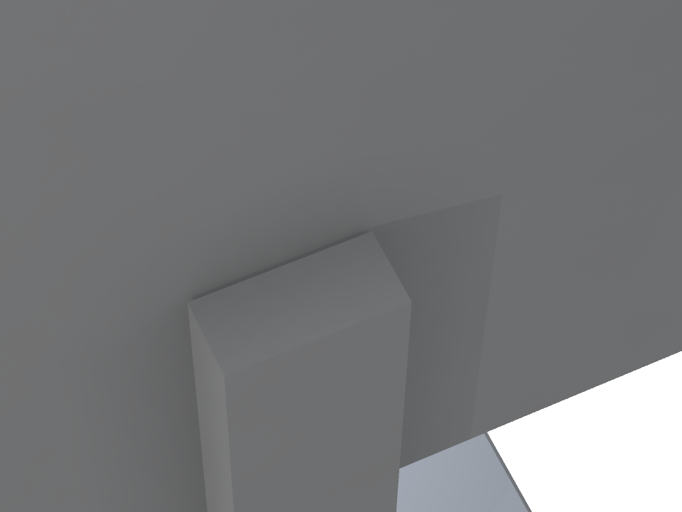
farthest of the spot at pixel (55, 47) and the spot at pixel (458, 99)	The spot at pixel (458, 99)
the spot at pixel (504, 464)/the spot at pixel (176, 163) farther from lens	The spot at pixel (504, 464)
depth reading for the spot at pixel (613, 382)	89 centimeters
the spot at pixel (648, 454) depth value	87 centimeters
